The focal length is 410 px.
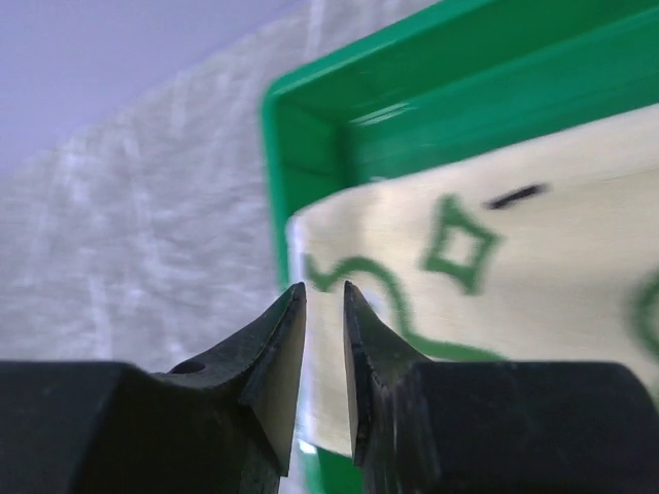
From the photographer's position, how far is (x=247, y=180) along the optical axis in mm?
329

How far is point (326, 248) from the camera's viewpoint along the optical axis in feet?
0.683

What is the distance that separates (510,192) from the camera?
172 mm

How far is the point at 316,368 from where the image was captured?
0.214 m

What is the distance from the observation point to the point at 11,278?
53.9 cm

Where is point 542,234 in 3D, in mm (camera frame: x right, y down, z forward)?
(86, -5, 169)

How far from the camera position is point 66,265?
0.468 meters

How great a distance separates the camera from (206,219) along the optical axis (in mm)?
352

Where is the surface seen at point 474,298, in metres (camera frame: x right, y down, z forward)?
(0.063, 0.025, 0.185)

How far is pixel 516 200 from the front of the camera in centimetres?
17.1

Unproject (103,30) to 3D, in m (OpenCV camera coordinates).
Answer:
(-0.183, -0.168, 0.313)

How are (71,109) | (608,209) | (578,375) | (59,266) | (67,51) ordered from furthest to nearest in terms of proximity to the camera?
(59,266) → (71,109) → (67,51) → (608,209) → (578,375)

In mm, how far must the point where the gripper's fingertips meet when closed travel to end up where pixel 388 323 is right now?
67

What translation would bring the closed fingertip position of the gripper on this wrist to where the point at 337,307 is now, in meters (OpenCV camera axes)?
(0.005, 0.014, 0.063)

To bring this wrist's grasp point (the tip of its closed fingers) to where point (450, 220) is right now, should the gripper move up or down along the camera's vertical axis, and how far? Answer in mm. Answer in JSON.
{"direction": "up", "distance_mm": 30}

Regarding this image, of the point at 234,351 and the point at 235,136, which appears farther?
the point at 235,136

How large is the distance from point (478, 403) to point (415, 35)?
20.3 cm

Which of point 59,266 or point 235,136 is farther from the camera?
point 59,266

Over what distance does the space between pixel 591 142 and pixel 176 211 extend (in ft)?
1.078

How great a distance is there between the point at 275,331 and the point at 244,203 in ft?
0.801

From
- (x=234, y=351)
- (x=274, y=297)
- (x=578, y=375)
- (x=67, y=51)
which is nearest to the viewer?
(x=578, y=375)

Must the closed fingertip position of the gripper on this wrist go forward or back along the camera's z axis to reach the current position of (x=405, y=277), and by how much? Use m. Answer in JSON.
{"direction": "forward", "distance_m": 0.051}

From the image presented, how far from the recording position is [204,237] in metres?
0.353

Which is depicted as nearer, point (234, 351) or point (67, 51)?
point (234, 351)

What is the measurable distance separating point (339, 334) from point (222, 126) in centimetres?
22.3

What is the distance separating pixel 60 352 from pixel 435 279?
1.553ft

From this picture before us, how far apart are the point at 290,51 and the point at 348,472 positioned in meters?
0.293
